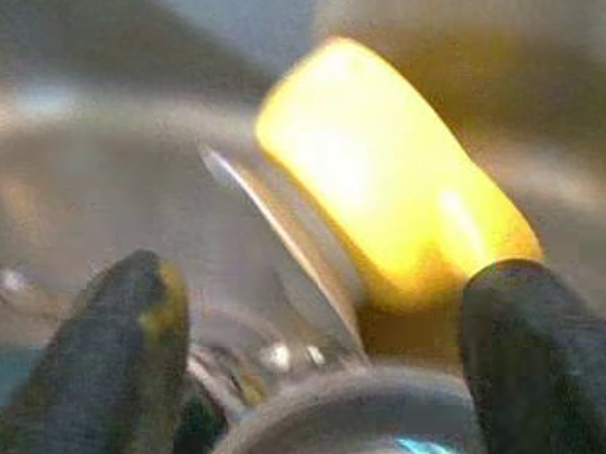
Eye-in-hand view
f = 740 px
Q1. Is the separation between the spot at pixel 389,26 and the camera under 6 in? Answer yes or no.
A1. No

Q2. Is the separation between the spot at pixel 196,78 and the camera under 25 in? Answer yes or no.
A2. Yes

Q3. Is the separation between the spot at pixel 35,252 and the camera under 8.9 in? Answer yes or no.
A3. No

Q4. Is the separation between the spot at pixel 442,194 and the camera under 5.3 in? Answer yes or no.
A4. No

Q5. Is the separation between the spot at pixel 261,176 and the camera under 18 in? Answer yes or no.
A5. Yes

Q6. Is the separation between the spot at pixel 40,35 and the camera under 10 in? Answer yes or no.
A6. No

